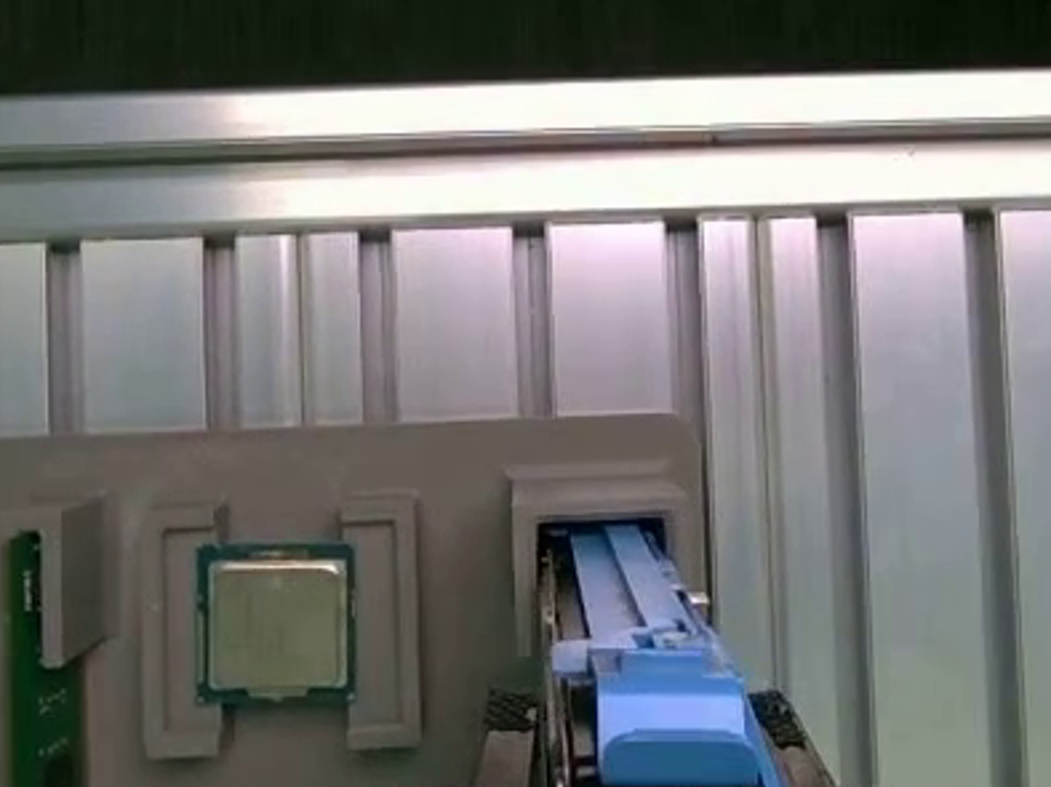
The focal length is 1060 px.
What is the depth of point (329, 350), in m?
0.268
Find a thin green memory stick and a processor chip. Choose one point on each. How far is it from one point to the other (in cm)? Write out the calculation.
Thin green memory stick: pixel (49, 750), depth ~ 24.0 cm
Processor chip: pixel (273, 604), depth ~ 24.5 cm
Difference in the image plane ~ 6.0 cm
Depth difference = 24.5 - 24.0 = 0.5 cm
Distance = sqrt(difference in the image plane**2 + depth difference**2) = sqrt(6.0**2 + 0.5**2) = 6.0 cm
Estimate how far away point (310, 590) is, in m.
0.245
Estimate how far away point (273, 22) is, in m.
1.083
